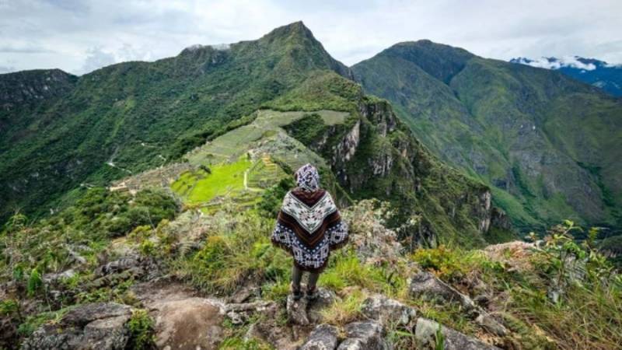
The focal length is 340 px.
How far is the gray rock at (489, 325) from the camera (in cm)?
412.5
